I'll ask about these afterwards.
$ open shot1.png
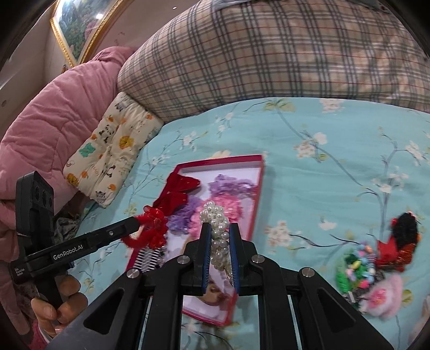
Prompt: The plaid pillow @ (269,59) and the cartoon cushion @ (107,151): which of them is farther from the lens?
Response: The cartoon cushion.

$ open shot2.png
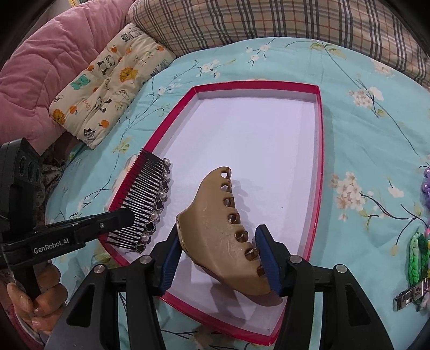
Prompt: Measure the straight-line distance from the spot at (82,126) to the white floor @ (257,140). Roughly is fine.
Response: 0.49 m.

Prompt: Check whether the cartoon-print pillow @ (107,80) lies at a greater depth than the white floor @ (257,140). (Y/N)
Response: Y.

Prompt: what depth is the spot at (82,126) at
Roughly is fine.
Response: 0.34 m.

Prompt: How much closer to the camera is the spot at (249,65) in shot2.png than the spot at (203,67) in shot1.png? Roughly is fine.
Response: 0.12 m.

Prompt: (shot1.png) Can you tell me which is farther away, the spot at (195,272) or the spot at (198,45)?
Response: The spot at (198,45).

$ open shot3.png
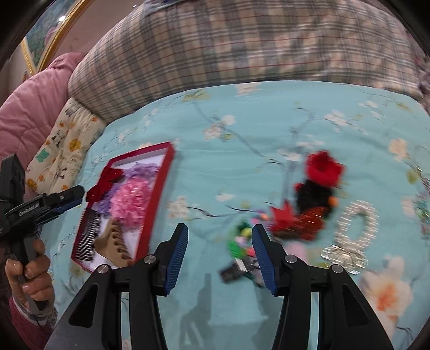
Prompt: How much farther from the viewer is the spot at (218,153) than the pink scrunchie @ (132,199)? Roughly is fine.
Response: 0.06 m.

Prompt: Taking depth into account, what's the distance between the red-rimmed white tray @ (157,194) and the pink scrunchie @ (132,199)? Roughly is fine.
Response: 0.05 m.

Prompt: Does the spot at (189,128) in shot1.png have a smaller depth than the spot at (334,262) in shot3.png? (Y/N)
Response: N.

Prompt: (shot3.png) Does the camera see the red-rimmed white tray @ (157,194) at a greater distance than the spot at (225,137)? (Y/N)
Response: N.

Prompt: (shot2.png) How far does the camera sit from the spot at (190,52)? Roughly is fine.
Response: 0.41 m.

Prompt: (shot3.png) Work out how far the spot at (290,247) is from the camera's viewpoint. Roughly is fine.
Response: 0.14 m.

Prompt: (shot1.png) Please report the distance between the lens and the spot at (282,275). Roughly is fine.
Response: 0.06 m.

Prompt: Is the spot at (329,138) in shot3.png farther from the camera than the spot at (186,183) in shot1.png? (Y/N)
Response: N.

